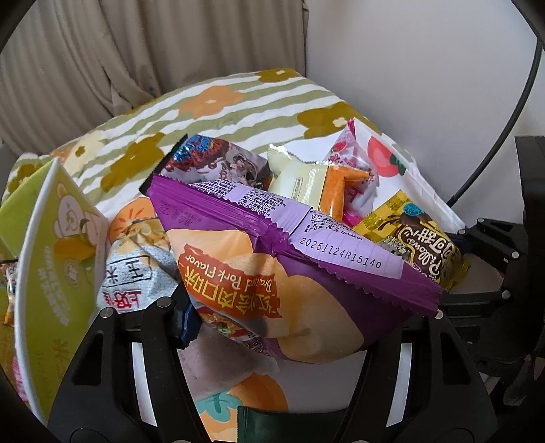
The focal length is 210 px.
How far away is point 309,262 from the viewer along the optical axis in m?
0.063

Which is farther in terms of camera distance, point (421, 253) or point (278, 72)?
point (278, 72)

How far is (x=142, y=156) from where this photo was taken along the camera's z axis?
1.967 feet

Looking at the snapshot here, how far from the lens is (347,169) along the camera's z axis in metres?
0.177

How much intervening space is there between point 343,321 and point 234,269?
0.140 feet

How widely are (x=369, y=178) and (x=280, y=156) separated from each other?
0.094 meters

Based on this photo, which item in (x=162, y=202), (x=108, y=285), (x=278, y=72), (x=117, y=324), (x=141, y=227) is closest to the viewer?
(x=117, y=324)

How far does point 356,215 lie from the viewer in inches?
8.17

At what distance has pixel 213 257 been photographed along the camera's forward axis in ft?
0.246

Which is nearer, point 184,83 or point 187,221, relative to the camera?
point 187,221

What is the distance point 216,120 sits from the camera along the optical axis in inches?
27.67

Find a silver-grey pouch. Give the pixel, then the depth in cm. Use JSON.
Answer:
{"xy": [133, 273], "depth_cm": 12.2}

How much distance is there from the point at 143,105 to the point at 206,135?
0.563 metres

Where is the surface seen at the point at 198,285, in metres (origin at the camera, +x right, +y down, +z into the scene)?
(-0.029, 0.030, 0.075)

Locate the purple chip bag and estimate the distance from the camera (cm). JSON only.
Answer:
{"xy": [289, 273], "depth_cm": 6.6}

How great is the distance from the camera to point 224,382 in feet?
0.369

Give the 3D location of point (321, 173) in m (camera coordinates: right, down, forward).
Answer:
(0.040, -0.030, 0.169)

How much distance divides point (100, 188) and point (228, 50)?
101.9 centimetres

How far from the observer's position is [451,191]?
52.9cm
